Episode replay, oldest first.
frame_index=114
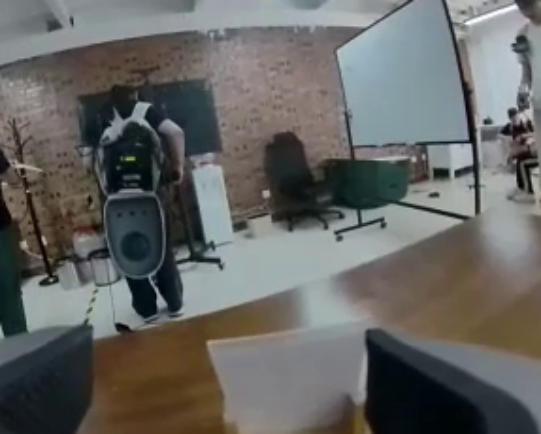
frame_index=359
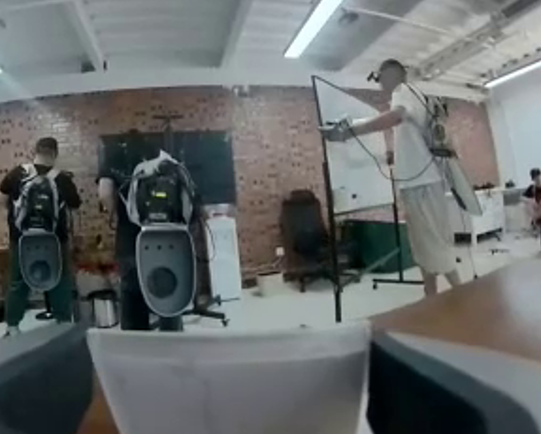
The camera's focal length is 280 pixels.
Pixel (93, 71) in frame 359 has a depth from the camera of 281 cm.
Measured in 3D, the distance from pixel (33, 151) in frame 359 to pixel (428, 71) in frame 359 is 582 cm.
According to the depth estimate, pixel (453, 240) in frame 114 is 56 cm from the camera.
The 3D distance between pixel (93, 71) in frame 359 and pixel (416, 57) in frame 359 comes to 469 cm.
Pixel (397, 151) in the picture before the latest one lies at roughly 418 cm from the camera.
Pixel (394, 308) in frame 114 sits 39 cm from the camera.
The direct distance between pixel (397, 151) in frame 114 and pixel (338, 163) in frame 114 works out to 147 cm.
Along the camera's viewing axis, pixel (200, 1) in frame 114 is 263 cm out.
